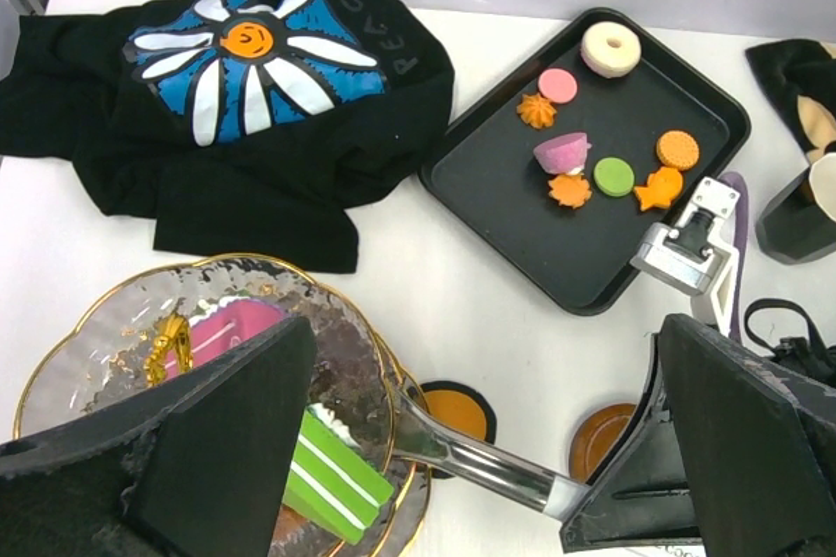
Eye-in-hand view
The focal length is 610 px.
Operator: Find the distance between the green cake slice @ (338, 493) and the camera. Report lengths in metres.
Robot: 0.251
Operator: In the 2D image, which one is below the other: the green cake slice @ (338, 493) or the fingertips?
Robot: the green cake slice @ (338, 493)
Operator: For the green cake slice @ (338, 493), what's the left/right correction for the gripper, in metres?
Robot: left by 0.063
